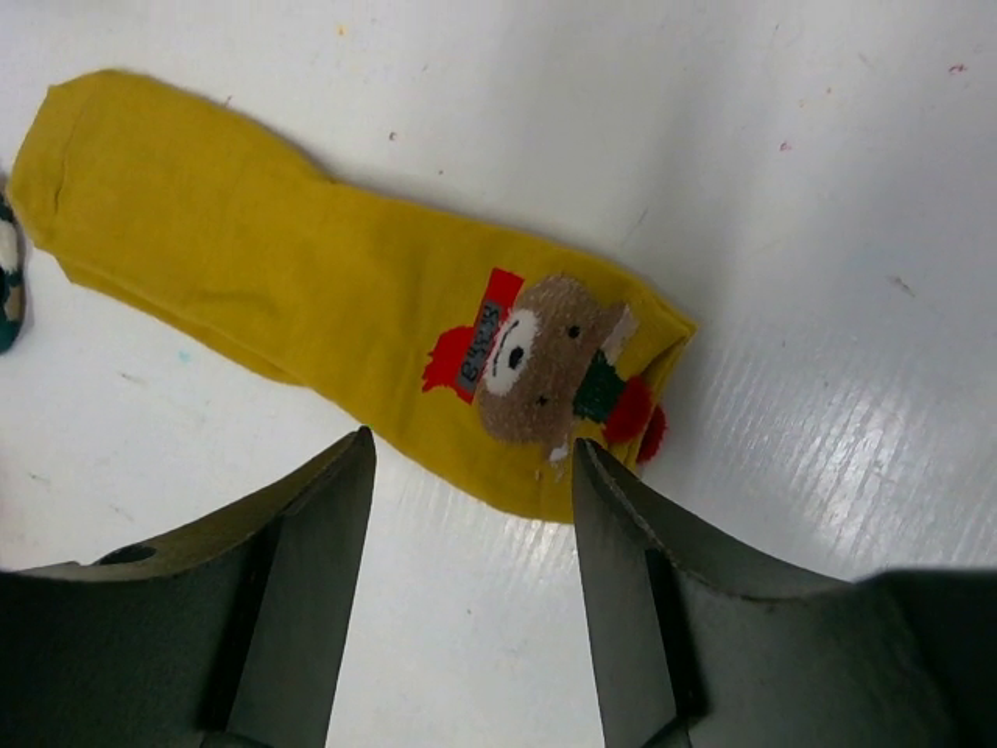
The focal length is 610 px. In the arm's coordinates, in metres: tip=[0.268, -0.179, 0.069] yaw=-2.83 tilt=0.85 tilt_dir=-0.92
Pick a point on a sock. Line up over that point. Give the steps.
Sock: at (483, 343)
Spot straight below the gripper: (529, 422)
Offset right in the image: about -0.015 m
Offset up in the image: about 0.024 m
Image right, in the arm's axes = (cos(yaw), sin(yaw)) = (cos(-2.83), sin(-2.83)) = (-0.952, -0.307)
Image up, in the arm's axes = (-sin(yaw), cos(yaw)) = (0.307, -0.952)
Move = offset right * image right + offset up * image up = -0.015 * (-0.952, -0.307) + 0.024 * (0.307, -0.952) = (0.022, -0.018) m
New position = tip + move = (0.268, -0.179) + (0.022, -0.018) = (0.290, -0.197) m
Distance to move = sqrt(0.022^2 + (-0.018)^2) = 0.028 m
Lined up to begin with (within 0.02 m)? 0.028 >= 0.02, so no
